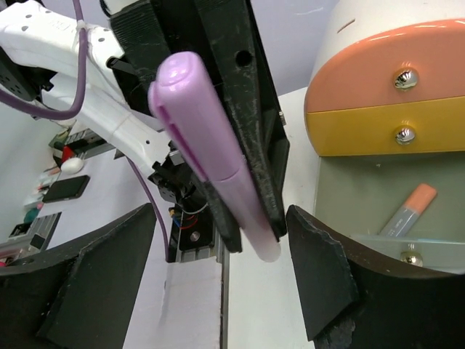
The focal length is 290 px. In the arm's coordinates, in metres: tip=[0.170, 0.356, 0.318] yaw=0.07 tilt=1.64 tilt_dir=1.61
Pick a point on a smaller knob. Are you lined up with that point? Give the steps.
Smaller knob: at (405, 80)
Going straight down, the gripper lands at: (315, 346)
Offset right in the picture ≈ 0.157 m
Offset up in the picture ≈ 0.167 m
Picture right, in the arm's axes = (cos(yaw), sin(yaw)) = (cos(0.07), sin(0.07)) = (0.998, 0.070)
Picture up, in the arm's axes = (-sin(yaw), cos(yaw)) = (-0.070, 0.998)
Move = offset right × picture right + offset up × picture up = 0.157 × (0.998, 0.070) + 0.167 × (-0.070, 0.998) = (0.145, 0.178) m
Goal = tip + move = (0.170, 0.356) + (0.145, 0.178) = (0.315, 0.534) m
Length of the move = √(0.145² + 0.178²) = 0.230 m
Lined up (within 0.02 m)? 0.230 ≥ 0.02, so no
